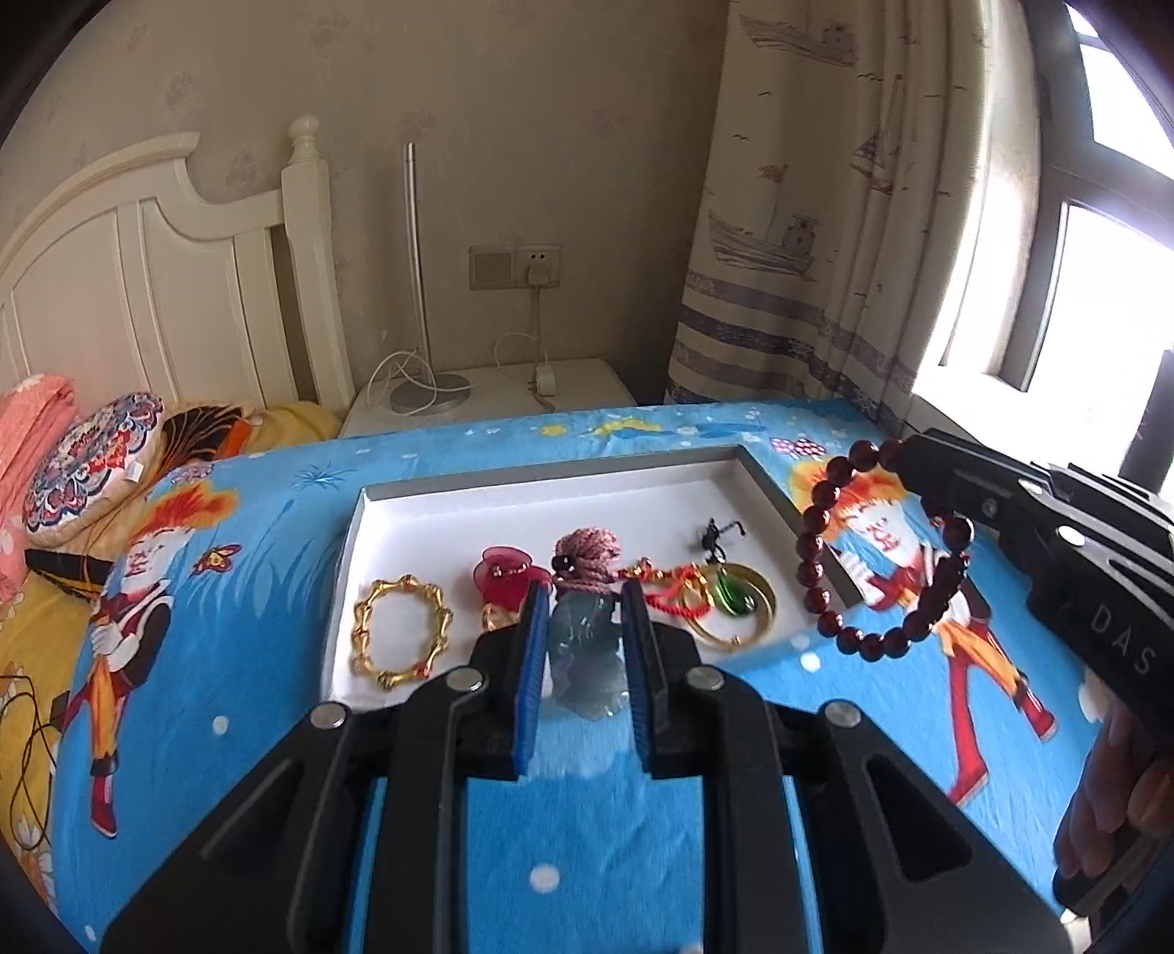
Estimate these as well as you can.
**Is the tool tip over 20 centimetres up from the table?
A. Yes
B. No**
B.

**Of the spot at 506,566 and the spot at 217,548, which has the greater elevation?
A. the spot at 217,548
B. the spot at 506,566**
B.

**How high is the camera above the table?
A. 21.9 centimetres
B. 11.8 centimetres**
A.

